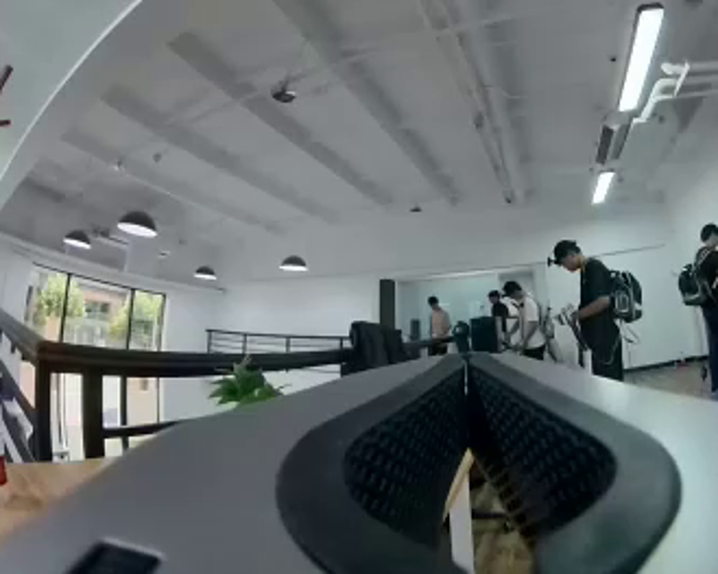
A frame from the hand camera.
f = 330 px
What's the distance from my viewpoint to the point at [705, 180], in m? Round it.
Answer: About 2.74m
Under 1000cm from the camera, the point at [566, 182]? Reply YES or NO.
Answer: YES
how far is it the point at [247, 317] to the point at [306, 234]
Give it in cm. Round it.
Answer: About 200cm
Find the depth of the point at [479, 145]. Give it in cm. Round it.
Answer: About 390cm
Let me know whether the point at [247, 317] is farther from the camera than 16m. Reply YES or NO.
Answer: NO
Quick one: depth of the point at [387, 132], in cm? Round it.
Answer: About 367cm
